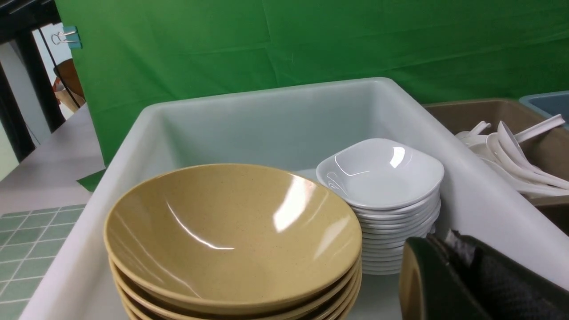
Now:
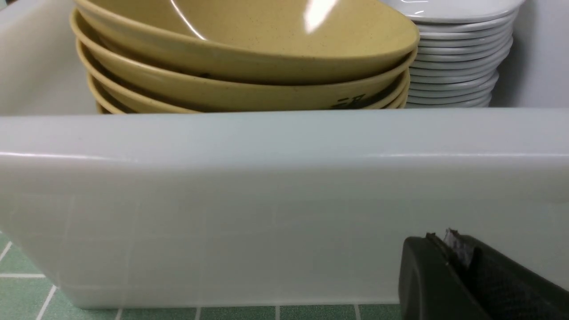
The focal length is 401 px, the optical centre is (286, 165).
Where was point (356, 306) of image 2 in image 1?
out of view
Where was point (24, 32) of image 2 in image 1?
[75, 275]
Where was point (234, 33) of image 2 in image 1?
[225, 220]
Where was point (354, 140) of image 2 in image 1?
out of view
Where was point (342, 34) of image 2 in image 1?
[309, 217]
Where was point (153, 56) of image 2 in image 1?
[176, 305]
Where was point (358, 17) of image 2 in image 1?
[319, 204]
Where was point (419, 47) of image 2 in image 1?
[368, 224]
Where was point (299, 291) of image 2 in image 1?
out of view
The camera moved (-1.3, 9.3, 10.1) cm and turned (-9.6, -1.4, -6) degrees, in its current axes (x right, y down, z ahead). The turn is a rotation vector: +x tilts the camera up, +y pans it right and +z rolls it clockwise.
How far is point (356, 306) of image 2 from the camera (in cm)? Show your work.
In image 1: out of view, so can't triangulate
Depth by eye ≈ 25.0 cm
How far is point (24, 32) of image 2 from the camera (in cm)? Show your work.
In image 1: (75, 275)
Lens distortion: small
Corrected for the turn = (75, 275) rotated by (9.6, 1.4, 6) degrees = (86, 184)
Parallax in y = 184 - 32 = 152 px
Pixels from centre = 184 - 165 = 19 px
Depth = (focal length · move down - pixels from centre · move ahead) / parallax = (401 · 9.3 - 19 · 10.1) / 152 = (3729.3 - 191.9) / 152 = 3537.4 / 152 = 23.3 cm
